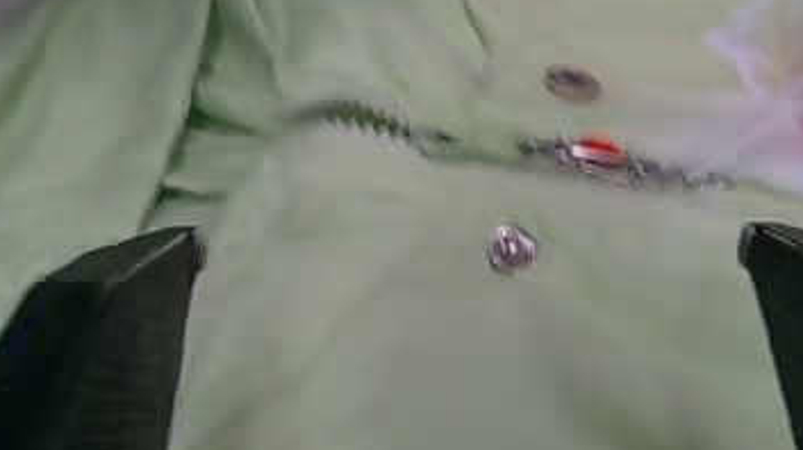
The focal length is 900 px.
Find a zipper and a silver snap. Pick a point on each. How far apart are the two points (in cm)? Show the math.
Zipper: pixel (599, 160), depth ≈ 20.7 cm
Silver snap: pixel (574, 82), depth ≈ 22.9 cm
Gap across the image ≈ 2.0 cm
Depth gap = 22.9 - 20.7 = 2.2 cm
Straight-line distance = √(gap across the image² + depth gap²) = √(2.0² + 2.2²) = 3.0 cm
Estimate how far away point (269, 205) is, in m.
0.219
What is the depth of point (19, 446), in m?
0.061
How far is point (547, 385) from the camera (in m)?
0.160
